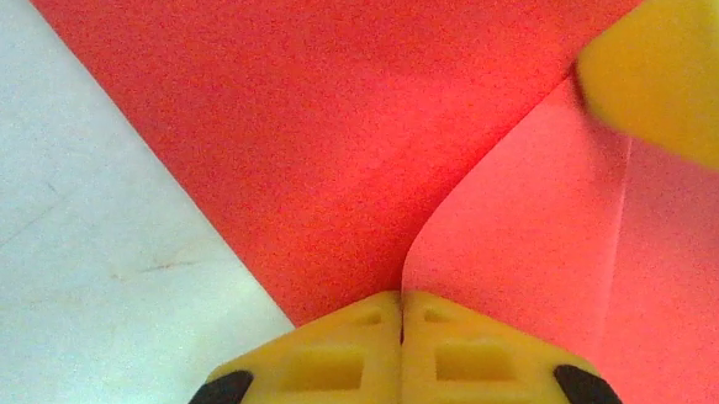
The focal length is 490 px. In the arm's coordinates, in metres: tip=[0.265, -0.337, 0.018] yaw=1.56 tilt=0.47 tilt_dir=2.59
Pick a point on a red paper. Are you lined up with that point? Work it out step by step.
Red paper: pixel (322, 24)
Where the gripper would land: (401, 313)
Error right in the image ≈ -0.014 m
Error up in the image ≈ 0.056 m
Image right, in the arm's axes = (cos(yaw), sin(yaw)) = (cos(1.56), sin(1.56)) = (0.011, 1.000)
Image up, in the arm's axes = (-sin(yaw), cos(yaw)) = (-1.000, 0.011)
Move = error right × image right + error up × image up = -0.014 × (0.011, 1.000) + 0.056 × (-1.000, 0.011) = (-0.056, -0.013) m
New position = tip + move = (0.265, -0.337) + (-0.056, -0.013) = (0.209, -0.350) m
Distance to move = √((-0.056)² + (-0.013)²) = 0.057 m
Lined up (within 0.02 m)? 0.057 ≥ 0.02, so no
